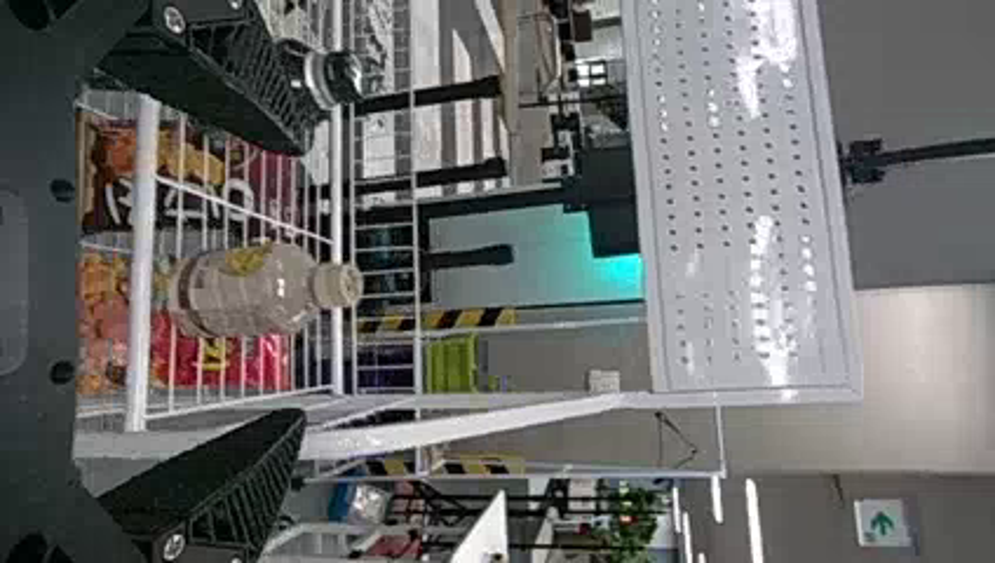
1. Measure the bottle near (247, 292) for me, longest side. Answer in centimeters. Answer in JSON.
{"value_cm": 12.6}
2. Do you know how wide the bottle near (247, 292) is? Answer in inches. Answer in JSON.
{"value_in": 2.4}
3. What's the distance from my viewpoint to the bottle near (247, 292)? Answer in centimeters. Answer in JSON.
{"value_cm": 33.3}
